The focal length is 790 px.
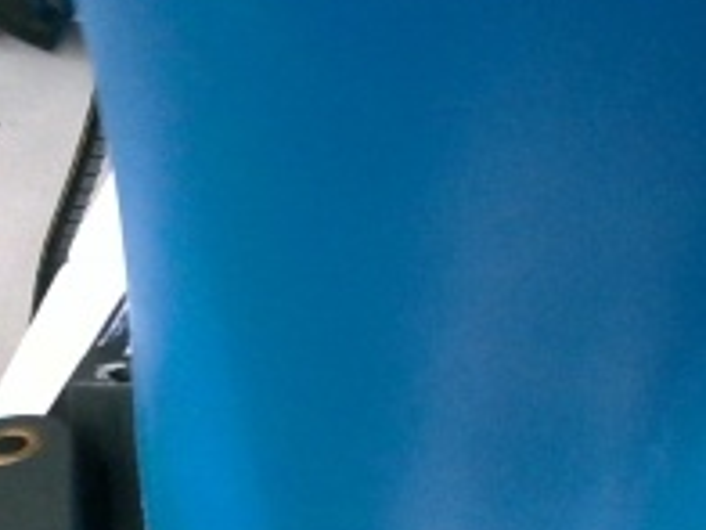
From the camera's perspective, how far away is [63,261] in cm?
34.9

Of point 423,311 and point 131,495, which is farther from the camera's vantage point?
point 131,495

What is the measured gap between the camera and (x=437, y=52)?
0.132 feet

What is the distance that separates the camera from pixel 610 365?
0.049 meters

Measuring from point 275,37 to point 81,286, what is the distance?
315mm

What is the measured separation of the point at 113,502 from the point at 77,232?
0.304 metres

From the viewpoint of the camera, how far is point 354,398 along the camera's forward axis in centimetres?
5.3

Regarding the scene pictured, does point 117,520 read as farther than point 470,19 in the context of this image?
Yes

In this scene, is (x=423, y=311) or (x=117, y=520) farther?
(x=117, y=520)

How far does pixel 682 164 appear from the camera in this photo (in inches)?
1.67

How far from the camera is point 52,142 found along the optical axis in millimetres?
1676

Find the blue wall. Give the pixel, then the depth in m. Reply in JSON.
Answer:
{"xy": [531, 265], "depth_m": 0.046}

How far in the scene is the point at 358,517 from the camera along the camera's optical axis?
2.32 inches

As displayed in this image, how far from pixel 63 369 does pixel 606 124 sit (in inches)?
11.36

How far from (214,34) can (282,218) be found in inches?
0.45

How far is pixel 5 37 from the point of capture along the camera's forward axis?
206.0 cm

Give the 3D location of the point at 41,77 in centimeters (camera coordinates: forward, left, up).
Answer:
(191.0, 77.4, 46.5)

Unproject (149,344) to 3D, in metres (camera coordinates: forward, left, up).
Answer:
(0.062, 0.016, -0.006)
